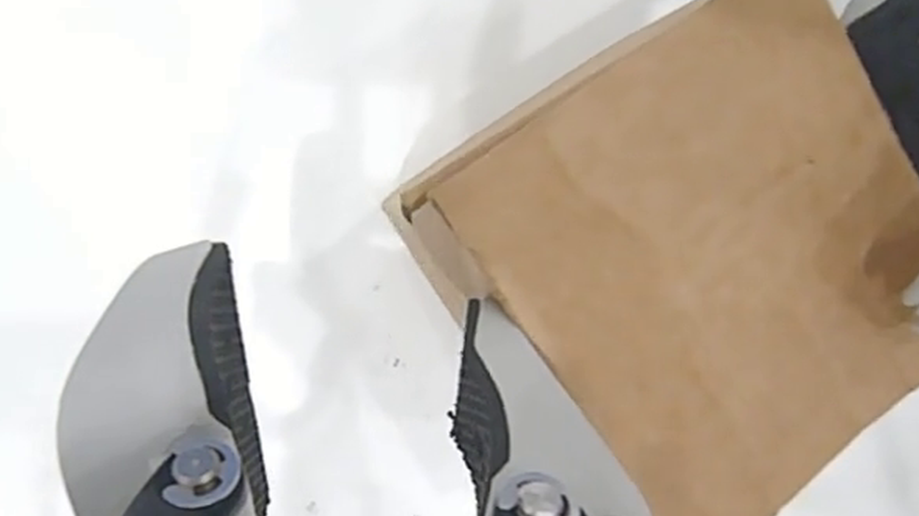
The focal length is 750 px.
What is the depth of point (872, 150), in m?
0.127
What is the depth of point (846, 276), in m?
0.128
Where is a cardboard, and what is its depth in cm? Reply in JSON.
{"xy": [706, 223], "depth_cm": 12.4}
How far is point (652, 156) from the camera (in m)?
0.123
